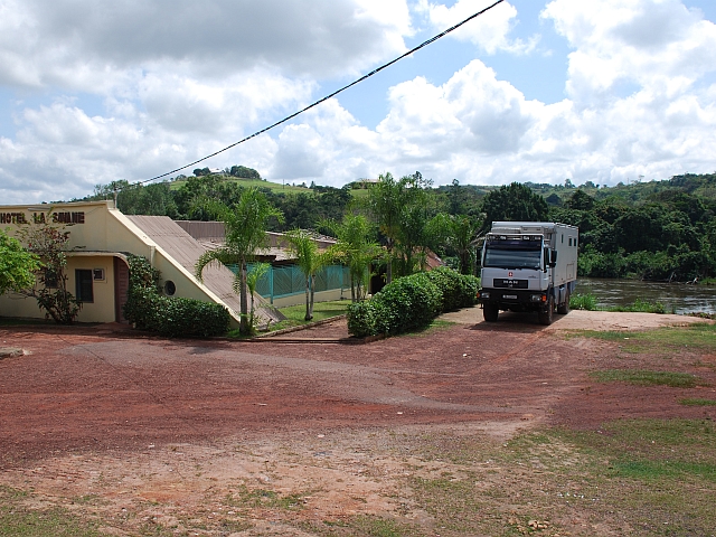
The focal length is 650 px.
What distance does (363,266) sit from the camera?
78.5 feet

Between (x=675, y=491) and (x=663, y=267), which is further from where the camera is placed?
(x=663, y=267)

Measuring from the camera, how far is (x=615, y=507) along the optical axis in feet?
19.2

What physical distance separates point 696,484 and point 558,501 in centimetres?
156

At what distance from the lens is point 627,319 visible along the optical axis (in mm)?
22426

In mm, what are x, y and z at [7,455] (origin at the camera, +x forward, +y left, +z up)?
(7386, 4047, -2163)

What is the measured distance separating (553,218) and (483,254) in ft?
173

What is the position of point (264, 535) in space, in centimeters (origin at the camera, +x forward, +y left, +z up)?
(514, 74, -212)

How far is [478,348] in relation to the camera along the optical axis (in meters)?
16.6

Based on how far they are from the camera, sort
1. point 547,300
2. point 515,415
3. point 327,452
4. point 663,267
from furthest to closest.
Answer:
point 663,267 → point 547,300 → point 515,415 → point 327,452

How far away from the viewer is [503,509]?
228 inches

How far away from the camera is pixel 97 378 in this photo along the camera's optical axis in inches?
488

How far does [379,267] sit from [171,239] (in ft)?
31.7

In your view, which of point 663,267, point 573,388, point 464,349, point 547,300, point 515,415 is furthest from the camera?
point 663,267

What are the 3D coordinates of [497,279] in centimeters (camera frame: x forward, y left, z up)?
(2070, -441, -34)

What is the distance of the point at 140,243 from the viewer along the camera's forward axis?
20.0 m

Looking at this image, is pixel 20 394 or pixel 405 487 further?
pixel 20 394

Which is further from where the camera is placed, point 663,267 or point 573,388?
point 663,267

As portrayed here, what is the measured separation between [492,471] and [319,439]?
235cm

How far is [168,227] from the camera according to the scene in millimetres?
22781

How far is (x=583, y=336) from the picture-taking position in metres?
18.5

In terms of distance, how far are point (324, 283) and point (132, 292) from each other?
11.0 meters

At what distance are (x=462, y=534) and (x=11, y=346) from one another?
14.8 metres
